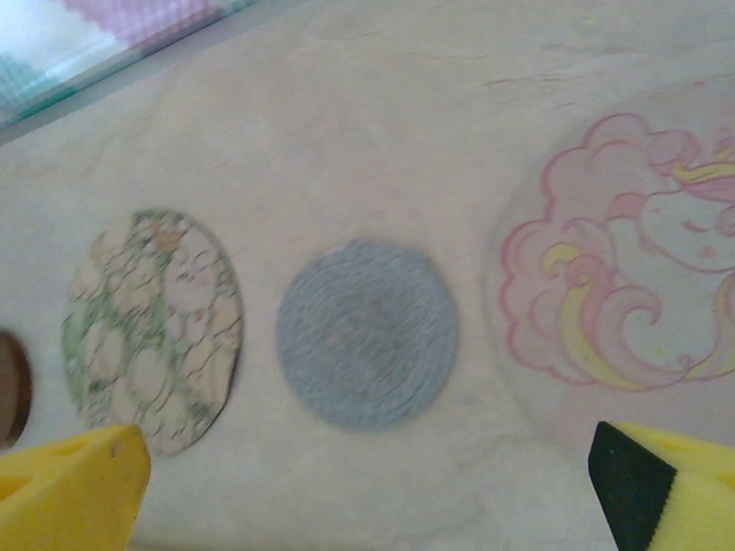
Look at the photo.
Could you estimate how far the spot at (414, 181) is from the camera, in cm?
24.8
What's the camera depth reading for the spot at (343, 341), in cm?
25.6
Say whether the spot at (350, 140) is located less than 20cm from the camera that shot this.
nope
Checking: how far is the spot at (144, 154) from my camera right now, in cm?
34.2
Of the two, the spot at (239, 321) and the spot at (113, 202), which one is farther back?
spot at (113, 202)
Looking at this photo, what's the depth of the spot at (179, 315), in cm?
31.3
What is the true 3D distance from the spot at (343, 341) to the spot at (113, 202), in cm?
23.0
